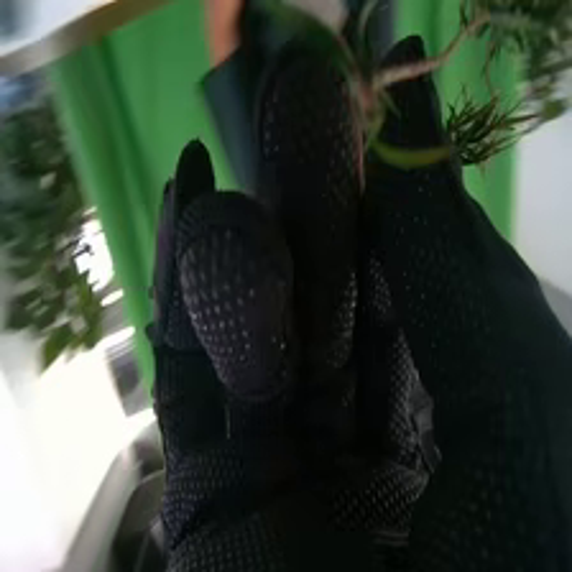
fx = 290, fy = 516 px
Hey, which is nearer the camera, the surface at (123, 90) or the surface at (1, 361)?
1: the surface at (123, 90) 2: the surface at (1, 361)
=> 1
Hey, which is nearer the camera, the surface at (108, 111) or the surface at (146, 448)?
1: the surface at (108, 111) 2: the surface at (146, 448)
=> 1
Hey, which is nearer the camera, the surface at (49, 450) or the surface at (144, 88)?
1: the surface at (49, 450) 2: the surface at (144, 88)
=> 2
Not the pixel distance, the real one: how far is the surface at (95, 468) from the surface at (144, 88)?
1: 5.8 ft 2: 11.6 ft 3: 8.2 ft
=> 3
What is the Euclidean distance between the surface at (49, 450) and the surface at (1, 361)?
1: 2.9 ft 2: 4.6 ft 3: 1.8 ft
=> 3
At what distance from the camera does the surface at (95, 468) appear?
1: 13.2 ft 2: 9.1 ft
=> 2
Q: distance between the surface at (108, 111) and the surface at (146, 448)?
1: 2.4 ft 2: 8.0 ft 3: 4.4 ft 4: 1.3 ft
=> 2
